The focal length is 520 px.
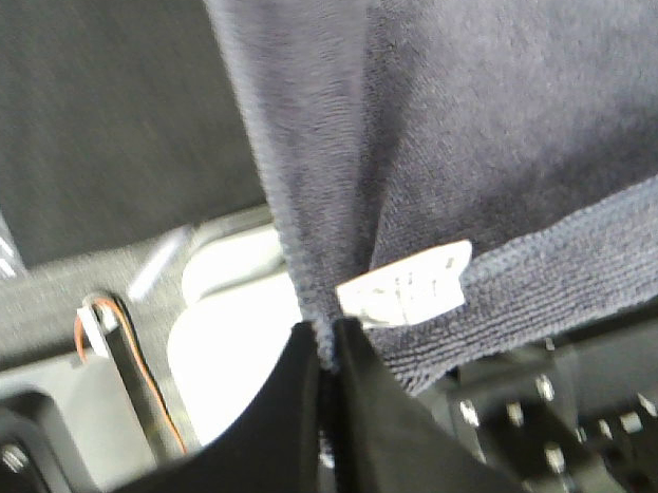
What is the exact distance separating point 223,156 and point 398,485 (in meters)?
0.247

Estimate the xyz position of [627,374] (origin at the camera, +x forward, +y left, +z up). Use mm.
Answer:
(349, -195, -83)

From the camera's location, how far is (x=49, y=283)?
748 mm

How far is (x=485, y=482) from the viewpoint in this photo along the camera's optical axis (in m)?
0.063

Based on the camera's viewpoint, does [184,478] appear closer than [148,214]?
Yes

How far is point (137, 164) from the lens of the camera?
28.1cm

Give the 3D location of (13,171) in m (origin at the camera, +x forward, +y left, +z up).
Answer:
(0.271, 0.165, 0.039)

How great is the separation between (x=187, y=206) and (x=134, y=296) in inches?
21.23

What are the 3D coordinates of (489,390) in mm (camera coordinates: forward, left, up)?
(335, -101, -90)

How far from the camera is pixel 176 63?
0.879 feet

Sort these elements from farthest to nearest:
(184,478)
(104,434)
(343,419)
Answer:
(104,434) > (343,419) > (184,478)

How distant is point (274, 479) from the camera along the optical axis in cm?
6.3

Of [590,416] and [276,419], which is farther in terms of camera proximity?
[590,416]

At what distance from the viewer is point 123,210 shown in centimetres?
28.8

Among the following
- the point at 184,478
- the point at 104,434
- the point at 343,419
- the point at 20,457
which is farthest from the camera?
the point at 104,434

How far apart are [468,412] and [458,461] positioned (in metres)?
0.286

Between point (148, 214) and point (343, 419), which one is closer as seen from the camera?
point (343, 419)

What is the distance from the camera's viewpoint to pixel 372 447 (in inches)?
2.83

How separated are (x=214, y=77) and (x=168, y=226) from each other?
8.7 centimetres

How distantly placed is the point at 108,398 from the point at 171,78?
68.6 cm

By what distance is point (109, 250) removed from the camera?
0.297 metres

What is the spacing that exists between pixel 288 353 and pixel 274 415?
0.82 inches

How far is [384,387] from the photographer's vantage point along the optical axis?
0.290ft
